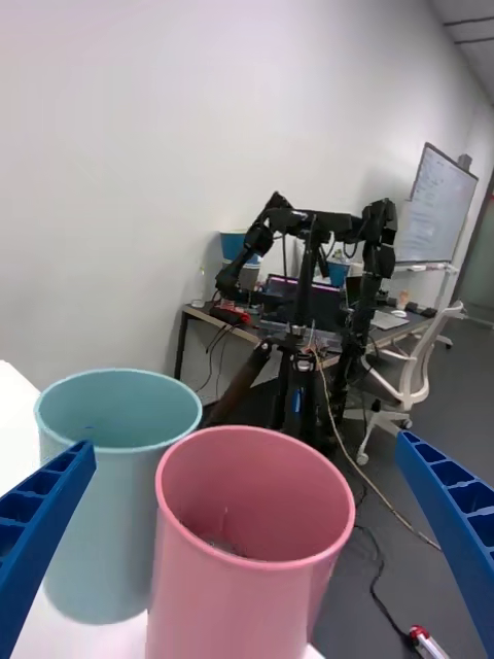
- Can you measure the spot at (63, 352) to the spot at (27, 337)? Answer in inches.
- About 6.5 in, straight-line.
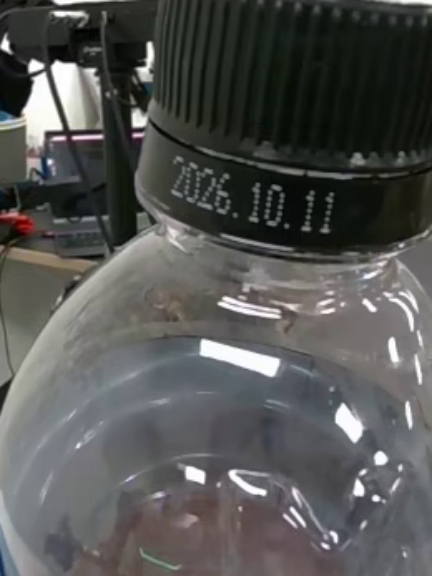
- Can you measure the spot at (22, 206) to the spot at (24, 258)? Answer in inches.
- About 20.8 in, straight-line.
